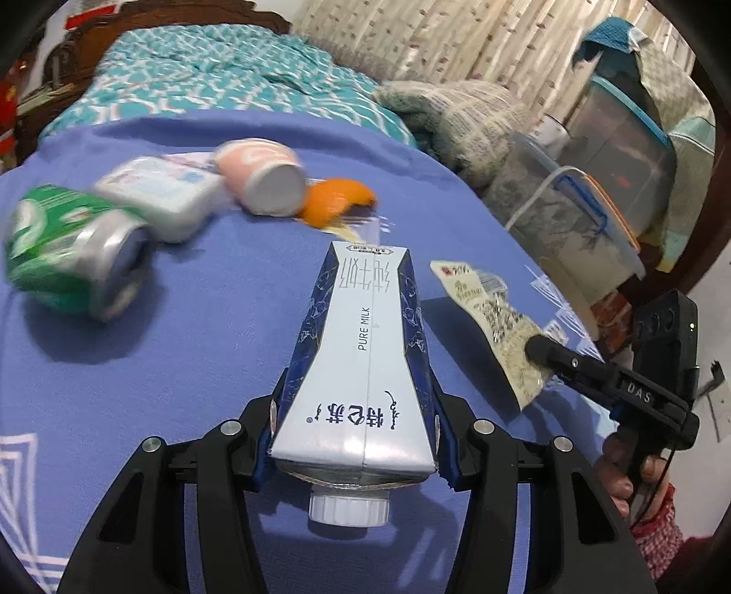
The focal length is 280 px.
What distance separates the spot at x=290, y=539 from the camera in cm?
9 cm.
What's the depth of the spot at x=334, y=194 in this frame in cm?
25 cm.
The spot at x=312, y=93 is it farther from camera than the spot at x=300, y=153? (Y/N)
Y.
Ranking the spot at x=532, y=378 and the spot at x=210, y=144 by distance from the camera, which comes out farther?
The spot at x=210, y=144.
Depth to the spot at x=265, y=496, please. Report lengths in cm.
10 cm.
